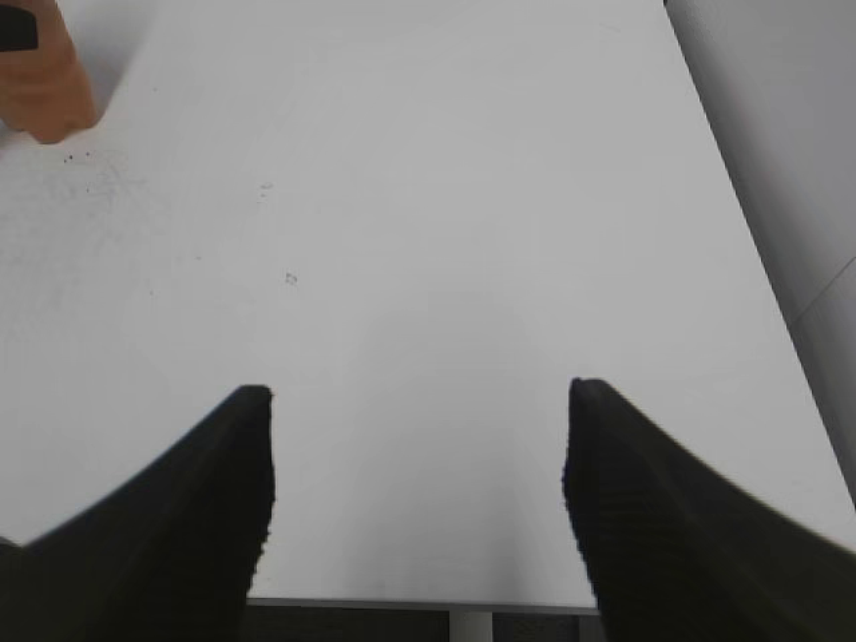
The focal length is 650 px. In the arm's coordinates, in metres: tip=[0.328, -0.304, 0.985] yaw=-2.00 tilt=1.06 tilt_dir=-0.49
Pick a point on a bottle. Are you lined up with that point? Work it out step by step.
Bottle: at (46, 92)
Where the gripper would land if lowered straight down: (362, 641)
Error right in the picture ≈ -0.227 m
Error up in the picture ≈ 0.326 m
Picture right, in the arm's axes = (cos(yaw), sin(yaw)) = (cos(-2.00), sin(-2.00)) = (-0.416, -0.909)
Picture up, in the arm's axes = (-sin(yaw), cos(yaw)) = (0.909, -0.416)
Move = error right * picture right + error up * picture up = -0.227 * (-0.416, -0.909) + 0.326 * (0.909, -0.416) = (0.391, 0.071) m
Goal = tip + move = (0.328, -0.304) + (0.391, 0.071) = (0.719, -0.233) m
Distance to move = sqrt(0.391^2 + 0.071^2) = 0.397 m
Lined up (within 0.02 m)? 0.397 >= 0.02, so no
